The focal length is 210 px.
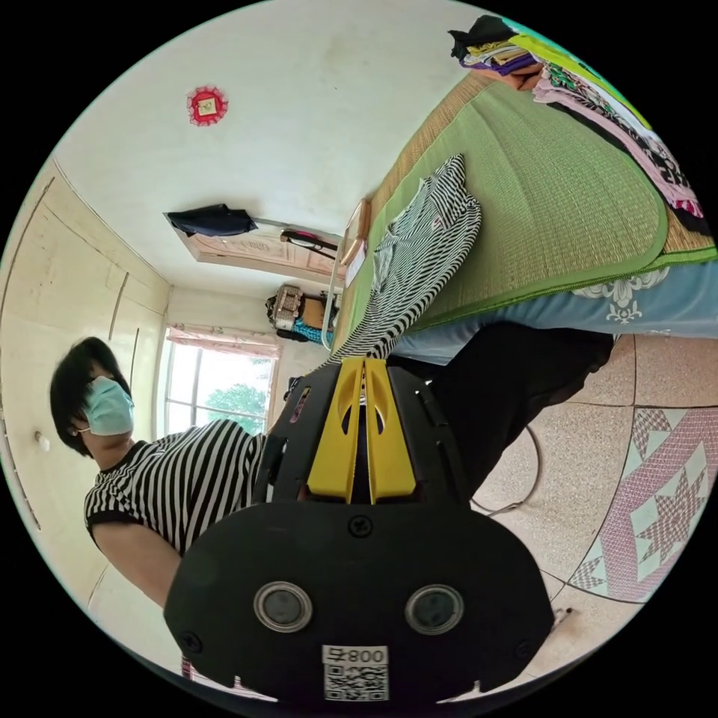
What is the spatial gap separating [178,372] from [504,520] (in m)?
4.796

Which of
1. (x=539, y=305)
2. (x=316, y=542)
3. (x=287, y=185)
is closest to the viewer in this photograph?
(x=316, y=542)

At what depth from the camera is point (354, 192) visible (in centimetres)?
117.6

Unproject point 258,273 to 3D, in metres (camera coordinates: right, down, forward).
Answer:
(-1.411, -1.235, 2.520)

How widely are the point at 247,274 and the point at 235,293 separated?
3.006 feet

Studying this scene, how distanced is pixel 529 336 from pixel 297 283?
300.4 centimetres

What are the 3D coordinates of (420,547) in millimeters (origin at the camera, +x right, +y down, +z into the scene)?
(15, 46, 40)

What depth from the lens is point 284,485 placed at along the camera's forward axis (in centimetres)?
5.7

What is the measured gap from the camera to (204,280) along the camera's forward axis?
106.21 inches

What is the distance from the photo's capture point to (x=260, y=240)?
184.0 centimetres

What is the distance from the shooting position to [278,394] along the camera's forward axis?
3659mm

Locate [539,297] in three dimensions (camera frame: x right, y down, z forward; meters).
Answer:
(0.252, -0.094, 0.225)

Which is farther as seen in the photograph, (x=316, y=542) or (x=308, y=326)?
(x=308, y=326)

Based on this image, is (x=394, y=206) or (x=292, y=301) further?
(x=292, y=301)

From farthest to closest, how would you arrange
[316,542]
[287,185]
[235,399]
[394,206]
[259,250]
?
[235,399], [259,250], [287,185], [394,206], [316,542]

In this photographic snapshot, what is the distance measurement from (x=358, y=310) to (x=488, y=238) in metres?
0.864

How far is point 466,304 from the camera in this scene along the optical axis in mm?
365

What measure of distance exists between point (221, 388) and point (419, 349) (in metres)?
3.945

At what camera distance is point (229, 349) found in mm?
3194

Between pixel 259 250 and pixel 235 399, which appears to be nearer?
pixel 259 250

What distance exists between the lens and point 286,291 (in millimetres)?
2830

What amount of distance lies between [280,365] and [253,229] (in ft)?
8.074

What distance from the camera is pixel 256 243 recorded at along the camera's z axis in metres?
1.905
